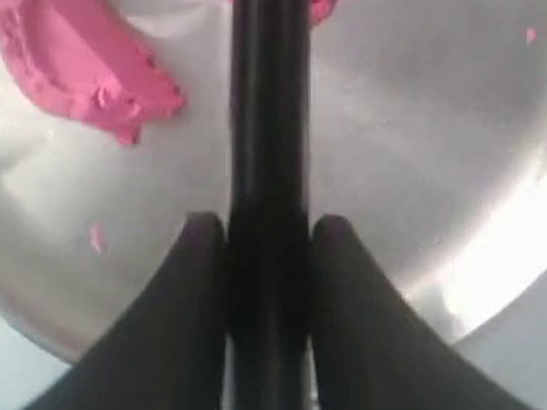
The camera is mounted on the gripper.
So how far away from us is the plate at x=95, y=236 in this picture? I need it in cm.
25.1
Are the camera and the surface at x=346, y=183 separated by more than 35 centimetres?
no
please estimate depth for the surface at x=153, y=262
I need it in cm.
24.6
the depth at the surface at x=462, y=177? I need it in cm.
21.9
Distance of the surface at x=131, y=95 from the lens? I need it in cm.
22.8
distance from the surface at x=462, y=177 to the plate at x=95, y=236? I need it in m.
0.126
